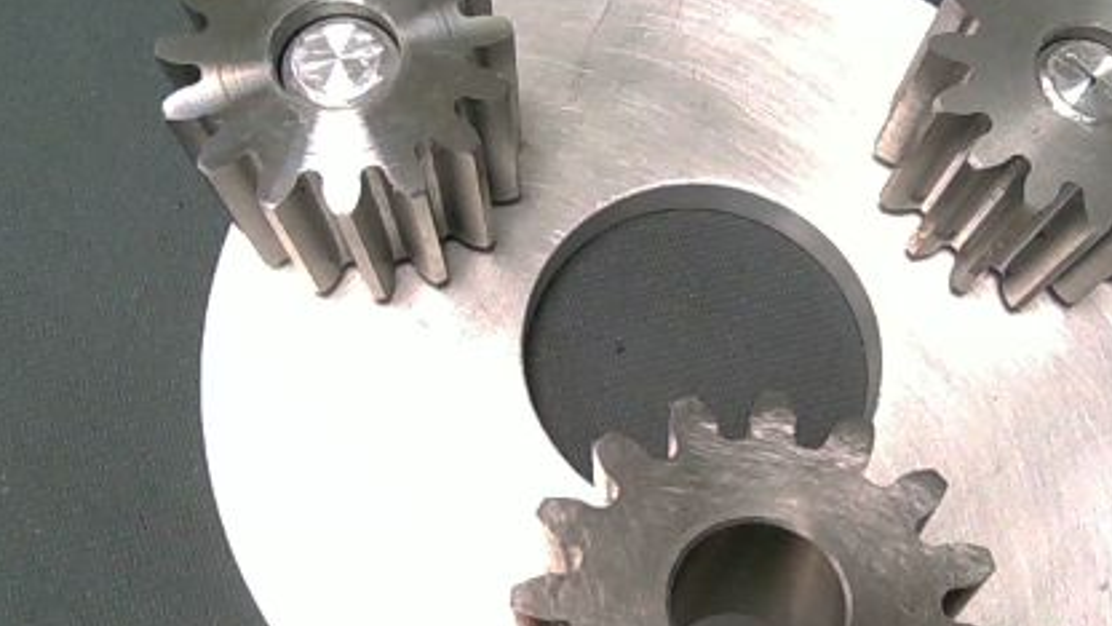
the round silver plate to the shiny pin tops dist (cm) = 6
